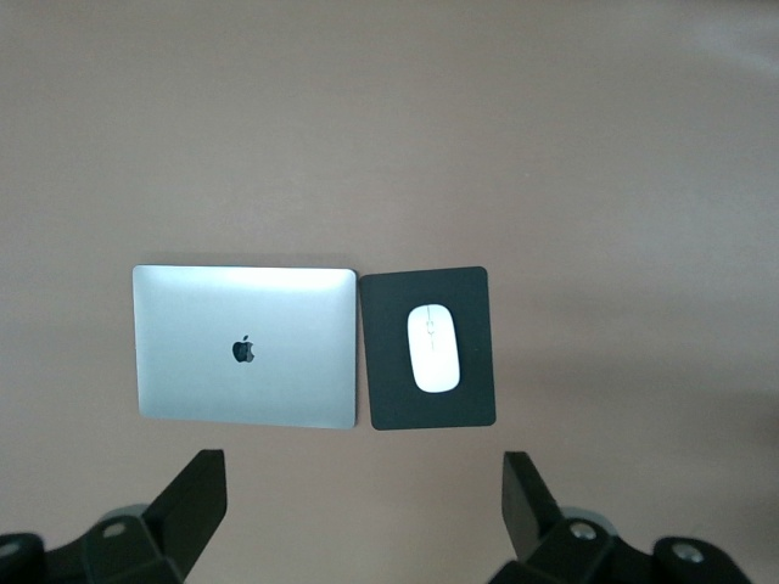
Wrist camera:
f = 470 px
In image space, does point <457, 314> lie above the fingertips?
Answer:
yes
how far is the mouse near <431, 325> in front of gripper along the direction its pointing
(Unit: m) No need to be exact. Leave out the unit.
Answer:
0.43
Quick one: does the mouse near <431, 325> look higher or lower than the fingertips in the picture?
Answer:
higher
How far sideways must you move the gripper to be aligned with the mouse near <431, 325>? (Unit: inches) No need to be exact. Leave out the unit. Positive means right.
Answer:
+2
